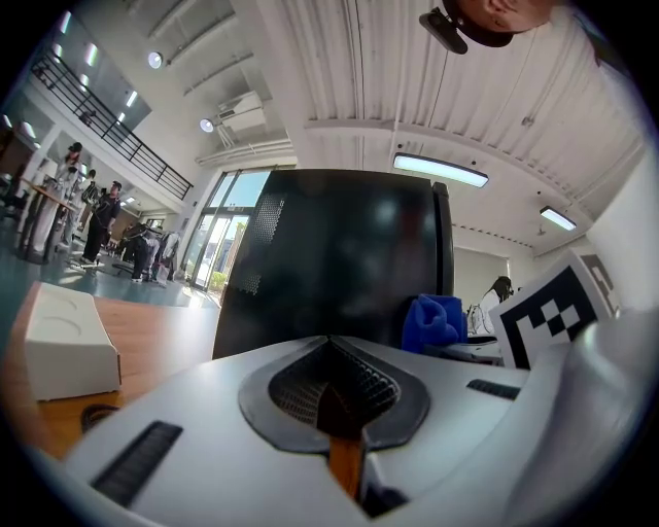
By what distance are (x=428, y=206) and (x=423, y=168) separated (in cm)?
186.8

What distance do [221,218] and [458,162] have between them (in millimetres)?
6056

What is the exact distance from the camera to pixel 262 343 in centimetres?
22.4

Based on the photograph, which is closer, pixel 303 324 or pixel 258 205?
pixel 303 324

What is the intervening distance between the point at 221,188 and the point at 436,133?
6.566m

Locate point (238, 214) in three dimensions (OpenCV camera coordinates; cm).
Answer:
(-279.7, -145.1, 438.2)

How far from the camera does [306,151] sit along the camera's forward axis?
176.8cm

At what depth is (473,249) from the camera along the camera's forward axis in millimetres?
2965

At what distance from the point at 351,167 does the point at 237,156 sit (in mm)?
5053

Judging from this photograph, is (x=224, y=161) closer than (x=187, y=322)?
No

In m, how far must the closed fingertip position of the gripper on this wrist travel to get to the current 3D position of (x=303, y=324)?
0.128

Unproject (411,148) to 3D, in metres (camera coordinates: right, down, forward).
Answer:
(1.071, -1.449, 1.614)

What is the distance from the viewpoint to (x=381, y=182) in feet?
0.882

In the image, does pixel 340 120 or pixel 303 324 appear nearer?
pixel 303 324

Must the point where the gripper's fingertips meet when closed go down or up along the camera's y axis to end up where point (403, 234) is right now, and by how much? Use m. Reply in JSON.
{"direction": "up", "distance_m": 0.097}

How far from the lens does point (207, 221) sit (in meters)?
4.601

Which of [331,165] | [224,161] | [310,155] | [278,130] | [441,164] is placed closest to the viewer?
[441,164]

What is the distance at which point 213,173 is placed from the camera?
4909mm

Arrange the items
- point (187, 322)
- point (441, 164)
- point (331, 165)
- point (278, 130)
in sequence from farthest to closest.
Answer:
point (278, 130), point (331, 165), point (441, 164), point (187, 322)

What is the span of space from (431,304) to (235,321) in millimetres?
301

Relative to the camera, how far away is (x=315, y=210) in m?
0.273

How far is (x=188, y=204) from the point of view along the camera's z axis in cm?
468.0

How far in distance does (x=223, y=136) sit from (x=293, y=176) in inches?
264.50

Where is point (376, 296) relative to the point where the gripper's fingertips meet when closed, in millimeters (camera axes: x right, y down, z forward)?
(61, -2, 106)

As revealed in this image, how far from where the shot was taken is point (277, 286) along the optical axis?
0.246 metres

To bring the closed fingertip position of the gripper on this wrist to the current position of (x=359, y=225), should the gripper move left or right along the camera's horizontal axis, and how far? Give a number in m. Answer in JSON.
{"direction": "right", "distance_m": 0.044}

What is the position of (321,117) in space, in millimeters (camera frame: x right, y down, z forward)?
(-75, -1713, 1476)
